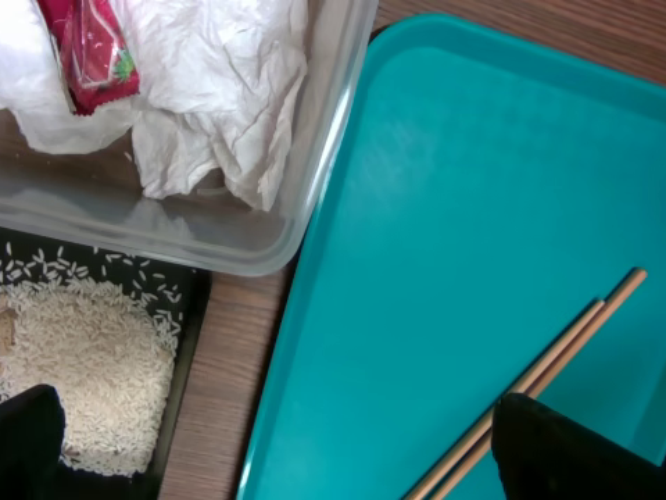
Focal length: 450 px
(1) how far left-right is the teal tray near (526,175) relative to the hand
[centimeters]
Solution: right: 15.8 cm
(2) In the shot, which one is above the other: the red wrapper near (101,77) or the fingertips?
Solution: the red wrapper near (101,77)
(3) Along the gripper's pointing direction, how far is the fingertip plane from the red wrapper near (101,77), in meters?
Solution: 0.163 m
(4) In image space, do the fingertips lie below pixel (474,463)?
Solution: no
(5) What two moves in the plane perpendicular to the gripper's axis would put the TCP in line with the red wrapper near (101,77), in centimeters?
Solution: left: 8.7 cm and up: 5.2 cm
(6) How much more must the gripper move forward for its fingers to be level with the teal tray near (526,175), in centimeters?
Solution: 20.9 cm
